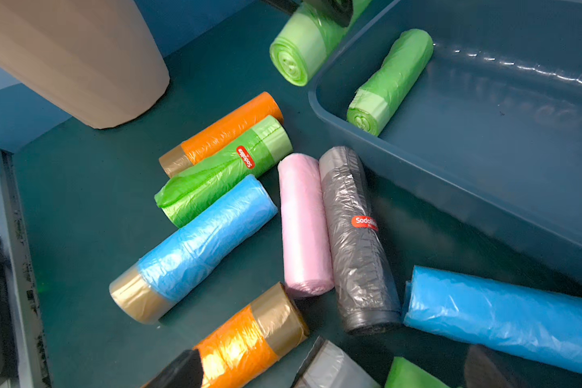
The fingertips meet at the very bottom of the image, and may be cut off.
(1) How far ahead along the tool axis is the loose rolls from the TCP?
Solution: About 0.150 m along the axis.
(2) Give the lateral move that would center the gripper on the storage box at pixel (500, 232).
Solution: Just about 0.134 m right.
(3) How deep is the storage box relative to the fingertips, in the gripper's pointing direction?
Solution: Roughly 0.122 m ahead of the tips.
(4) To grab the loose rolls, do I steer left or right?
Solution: Left, as far as I can tell.
